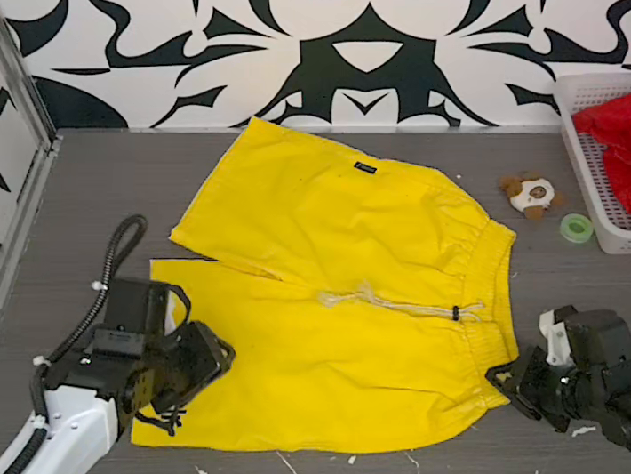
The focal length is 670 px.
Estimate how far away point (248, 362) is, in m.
0.945
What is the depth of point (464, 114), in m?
1.273
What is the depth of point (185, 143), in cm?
125.0
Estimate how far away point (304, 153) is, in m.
1.210
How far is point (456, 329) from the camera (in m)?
0.947
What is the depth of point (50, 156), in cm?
125.3
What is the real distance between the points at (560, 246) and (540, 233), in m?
0.044
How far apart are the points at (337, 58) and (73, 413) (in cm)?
78.0
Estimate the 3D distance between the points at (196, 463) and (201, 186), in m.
0.473
